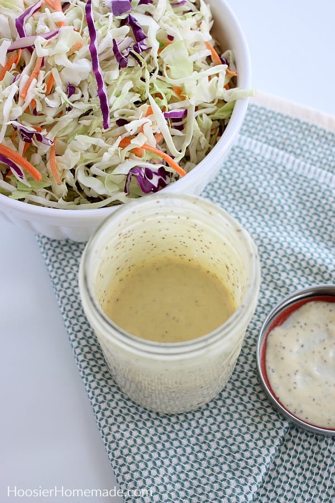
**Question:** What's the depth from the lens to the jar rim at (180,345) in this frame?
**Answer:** 395 mm

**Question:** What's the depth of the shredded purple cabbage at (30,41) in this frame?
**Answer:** 480 mm

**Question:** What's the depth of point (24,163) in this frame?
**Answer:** 484 mm

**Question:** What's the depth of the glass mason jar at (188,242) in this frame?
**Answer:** 474 mm

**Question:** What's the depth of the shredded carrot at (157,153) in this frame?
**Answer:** 482 mm

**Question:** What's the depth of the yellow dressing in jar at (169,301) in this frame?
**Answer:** 466 mm

